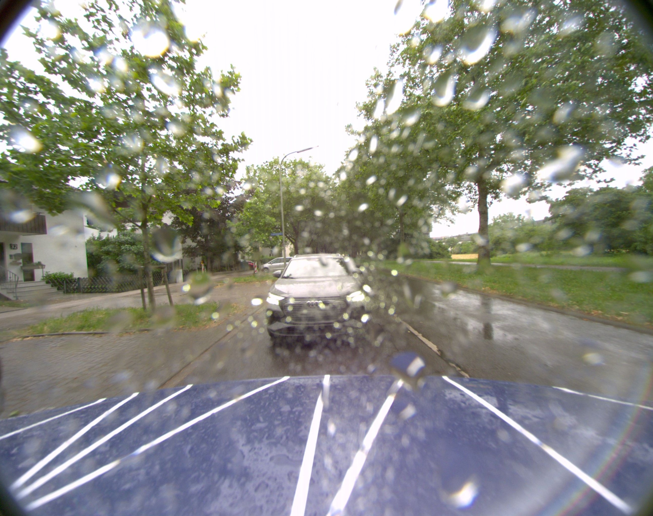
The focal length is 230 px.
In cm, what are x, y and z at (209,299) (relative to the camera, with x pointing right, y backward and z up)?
(-503, -978, -166)

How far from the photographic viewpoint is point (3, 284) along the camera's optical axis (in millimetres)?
11556

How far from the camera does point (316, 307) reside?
378 cm

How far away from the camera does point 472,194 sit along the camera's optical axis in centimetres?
1810

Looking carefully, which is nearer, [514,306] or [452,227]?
[514,306]

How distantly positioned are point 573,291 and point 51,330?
1451cm

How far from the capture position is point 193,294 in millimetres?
11517

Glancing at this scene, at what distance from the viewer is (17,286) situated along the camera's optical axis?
10864 millimetres

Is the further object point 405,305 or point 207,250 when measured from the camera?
point 207,250

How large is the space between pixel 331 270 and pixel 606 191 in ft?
106

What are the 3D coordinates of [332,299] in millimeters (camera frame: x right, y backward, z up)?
(75, -3843, -649)

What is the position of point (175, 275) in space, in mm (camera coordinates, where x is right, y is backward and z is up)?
(-11109, -16692, -1051)

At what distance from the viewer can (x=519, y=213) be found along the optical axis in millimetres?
70855

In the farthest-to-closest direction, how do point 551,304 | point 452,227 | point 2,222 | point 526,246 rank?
point 526,246 > point 452,227 > point 2,222 > point 551,304

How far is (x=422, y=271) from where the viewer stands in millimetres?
16424

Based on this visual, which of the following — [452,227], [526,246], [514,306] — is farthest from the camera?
[526,246]

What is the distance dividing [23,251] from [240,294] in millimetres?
12508

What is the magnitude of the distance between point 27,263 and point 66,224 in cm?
306

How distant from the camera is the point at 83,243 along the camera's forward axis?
50.3 feet

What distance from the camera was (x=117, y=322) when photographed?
5.62 metres

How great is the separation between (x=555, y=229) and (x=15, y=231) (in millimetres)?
45042

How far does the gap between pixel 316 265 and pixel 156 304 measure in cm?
775

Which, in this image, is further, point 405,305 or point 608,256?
point 608,256
